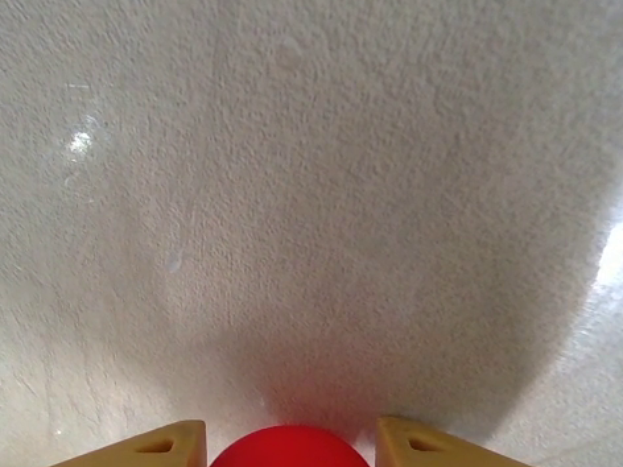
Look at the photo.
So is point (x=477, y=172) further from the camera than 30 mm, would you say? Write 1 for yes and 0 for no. 1
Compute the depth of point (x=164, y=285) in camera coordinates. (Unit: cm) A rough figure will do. 8 cm.
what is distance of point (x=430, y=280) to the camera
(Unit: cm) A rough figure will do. 7 cm.
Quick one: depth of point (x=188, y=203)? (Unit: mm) 69 mm.
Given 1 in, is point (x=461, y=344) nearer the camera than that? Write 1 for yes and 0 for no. 0
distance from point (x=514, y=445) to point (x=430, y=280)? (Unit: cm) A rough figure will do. 4 cm.
